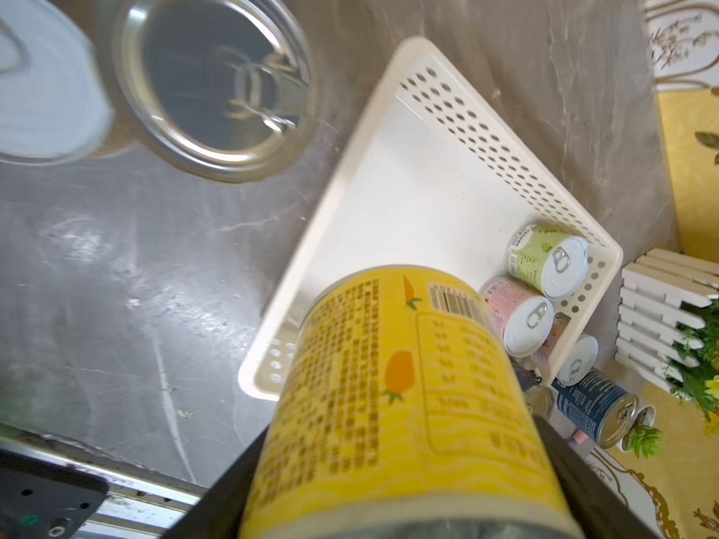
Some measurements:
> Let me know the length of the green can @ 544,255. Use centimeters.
9.9 centimeters.
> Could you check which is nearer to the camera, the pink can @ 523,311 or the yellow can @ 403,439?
The yellow can.
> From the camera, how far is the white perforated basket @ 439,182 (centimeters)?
31.7 centimeters.
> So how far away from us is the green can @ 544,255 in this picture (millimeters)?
337 millimeters.
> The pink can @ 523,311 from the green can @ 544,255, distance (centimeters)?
6.4 centimeters.
